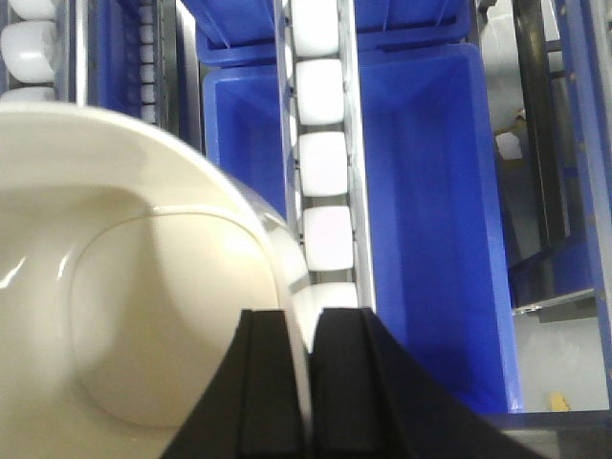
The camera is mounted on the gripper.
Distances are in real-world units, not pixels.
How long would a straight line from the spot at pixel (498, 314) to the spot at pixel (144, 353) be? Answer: The distance of the spot at pixel (498, 314) from the spot at pixel (144, 353) is about 443 mm.
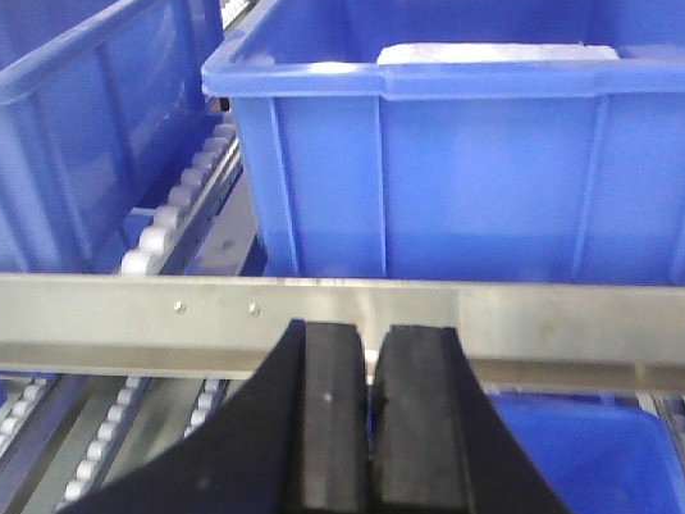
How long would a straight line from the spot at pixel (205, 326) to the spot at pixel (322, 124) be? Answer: The distance of the spot at pixel (205, 326) from the spot at pixel (322, 124) is about 175 mm.
